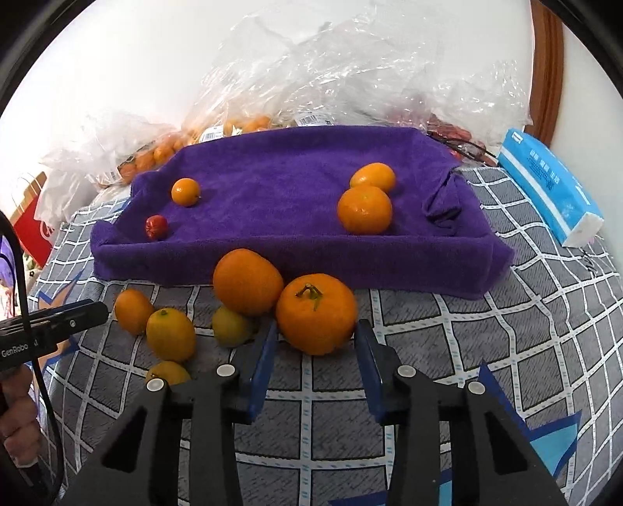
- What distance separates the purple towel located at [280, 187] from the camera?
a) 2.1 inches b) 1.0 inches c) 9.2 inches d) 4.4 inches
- c
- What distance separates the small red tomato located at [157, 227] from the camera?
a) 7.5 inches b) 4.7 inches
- a
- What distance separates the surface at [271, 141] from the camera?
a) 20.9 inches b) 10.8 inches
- b
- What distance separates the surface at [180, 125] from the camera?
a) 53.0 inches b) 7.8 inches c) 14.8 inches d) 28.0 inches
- c
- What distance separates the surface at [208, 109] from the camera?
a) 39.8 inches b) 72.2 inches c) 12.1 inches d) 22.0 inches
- c
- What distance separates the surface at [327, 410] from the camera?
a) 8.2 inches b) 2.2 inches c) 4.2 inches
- c
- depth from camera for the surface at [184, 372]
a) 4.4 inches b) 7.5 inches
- a
